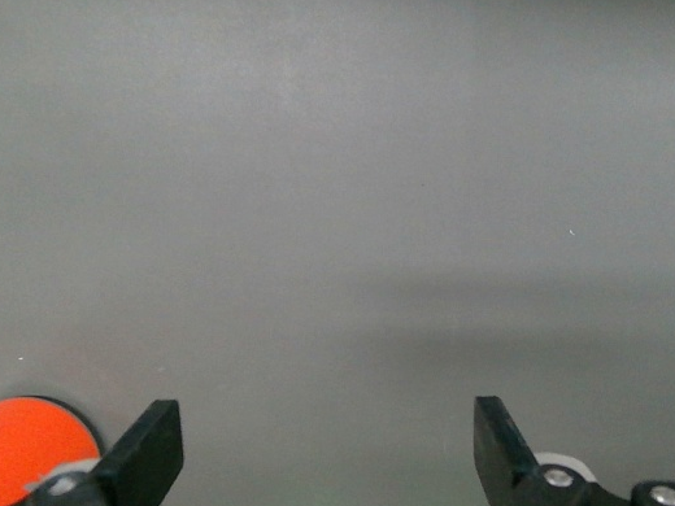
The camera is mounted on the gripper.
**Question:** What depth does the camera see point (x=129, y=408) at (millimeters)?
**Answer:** 687 millimeters.

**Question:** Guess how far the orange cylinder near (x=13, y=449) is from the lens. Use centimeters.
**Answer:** 64.6 centimeters.

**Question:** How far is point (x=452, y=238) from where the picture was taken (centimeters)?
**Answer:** 61.0 centimeters.

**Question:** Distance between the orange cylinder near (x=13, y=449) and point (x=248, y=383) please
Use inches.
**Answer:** 11.7 inches.

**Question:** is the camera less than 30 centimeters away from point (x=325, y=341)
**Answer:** No.

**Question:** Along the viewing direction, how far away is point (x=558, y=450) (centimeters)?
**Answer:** 66.0 centimeters.

